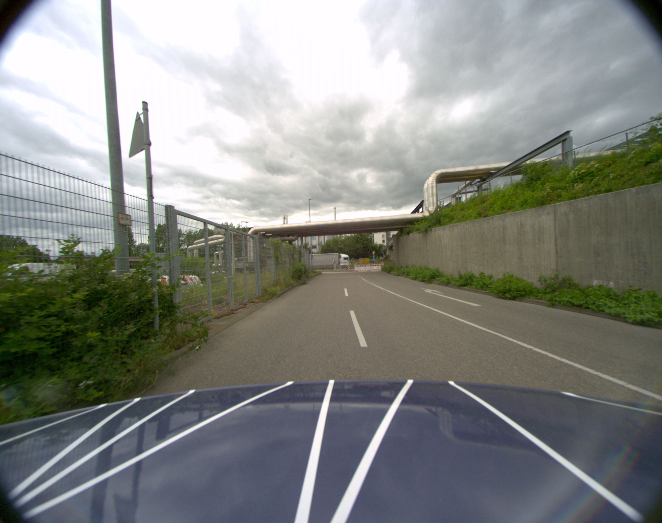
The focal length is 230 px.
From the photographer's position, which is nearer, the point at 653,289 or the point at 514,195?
the point at 653,289

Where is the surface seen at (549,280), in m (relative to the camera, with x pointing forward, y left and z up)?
(8.42, -7.88, -0.58)

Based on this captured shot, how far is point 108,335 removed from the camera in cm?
316

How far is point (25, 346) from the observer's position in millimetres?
2424

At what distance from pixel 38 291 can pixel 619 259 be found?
1185 centimetres

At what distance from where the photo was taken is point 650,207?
5851 mm

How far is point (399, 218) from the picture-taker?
22.9 meters

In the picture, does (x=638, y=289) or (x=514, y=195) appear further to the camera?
(x=514, y=195)

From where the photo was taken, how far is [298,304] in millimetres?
9255

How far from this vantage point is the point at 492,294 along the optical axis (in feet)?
30.8

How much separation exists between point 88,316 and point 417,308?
7775mm

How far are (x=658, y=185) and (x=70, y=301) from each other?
12140mm

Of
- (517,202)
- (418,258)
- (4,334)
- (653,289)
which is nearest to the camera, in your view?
(4,334)

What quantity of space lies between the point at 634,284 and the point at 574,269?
4.75ft

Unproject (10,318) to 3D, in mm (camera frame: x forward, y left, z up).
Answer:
(2308, 3199, -540)

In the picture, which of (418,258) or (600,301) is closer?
(600,301)

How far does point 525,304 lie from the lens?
778 cm

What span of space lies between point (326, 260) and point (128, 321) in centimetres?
5490

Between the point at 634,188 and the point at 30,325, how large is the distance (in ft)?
44.9

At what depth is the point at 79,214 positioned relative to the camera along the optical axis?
3.02 meters

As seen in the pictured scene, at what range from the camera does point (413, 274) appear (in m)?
17.1

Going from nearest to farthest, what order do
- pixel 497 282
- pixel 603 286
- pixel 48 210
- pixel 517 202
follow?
pixel 48 210 < pixel 603 286 < pixel 497 282 < pixel 517 202

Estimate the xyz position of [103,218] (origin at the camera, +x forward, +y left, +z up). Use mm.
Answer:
(3624, 3573, 704)
